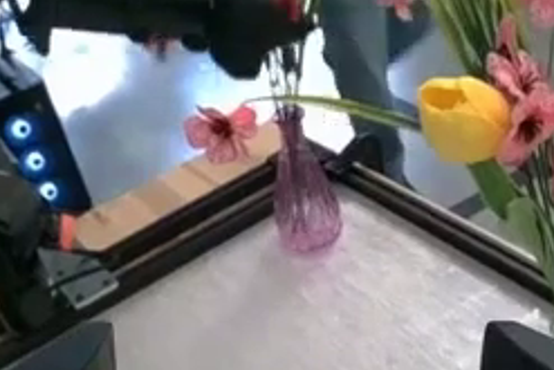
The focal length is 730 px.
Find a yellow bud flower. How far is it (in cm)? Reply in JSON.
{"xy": [463, 104], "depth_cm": 27.9}
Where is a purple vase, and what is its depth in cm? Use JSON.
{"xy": [308, 207], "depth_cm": 75.9}
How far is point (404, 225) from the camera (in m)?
0.78
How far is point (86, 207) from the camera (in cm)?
246.8
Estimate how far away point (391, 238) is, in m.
0.76
